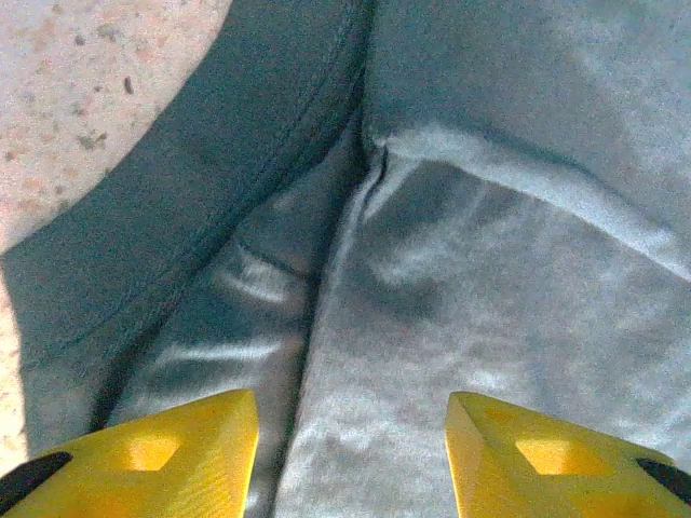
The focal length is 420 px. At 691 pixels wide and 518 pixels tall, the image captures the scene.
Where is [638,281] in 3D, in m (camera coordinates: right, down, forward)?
(0.096, 0.007, 0.136)

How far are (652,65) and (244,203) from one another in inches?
4.54

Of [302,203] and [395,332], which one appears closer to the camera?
[302,203]

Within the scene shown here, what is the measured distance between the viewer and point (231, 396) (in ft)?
0.277

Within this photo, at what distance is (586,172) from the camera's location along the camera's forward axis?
4.66 inches

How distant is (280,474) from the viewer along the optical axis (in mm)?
127

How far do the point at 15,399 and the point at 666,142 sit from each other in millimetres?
193

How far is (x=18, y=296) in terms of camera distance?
3.91 inches

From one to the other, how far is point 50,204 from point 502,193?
0.112 m

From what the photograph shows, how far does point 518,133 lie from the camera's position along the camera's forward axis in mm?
111

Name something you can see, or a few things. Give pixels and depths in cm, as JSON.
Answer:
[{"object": "t-shirt", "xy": [486, 270], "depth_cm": 12.2}]

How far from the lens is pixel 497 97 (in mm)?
107

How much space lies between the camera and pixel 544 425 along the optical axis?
0.073 m

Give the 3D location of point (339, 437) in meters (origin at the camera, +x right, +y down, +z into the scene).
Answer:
(-0.002, 0.056, 0.131)

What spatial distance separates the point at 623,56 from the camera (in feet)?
0.362

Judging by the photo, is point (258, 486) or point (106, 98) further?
point (258, 486)

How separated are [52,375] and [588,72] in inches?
6.32
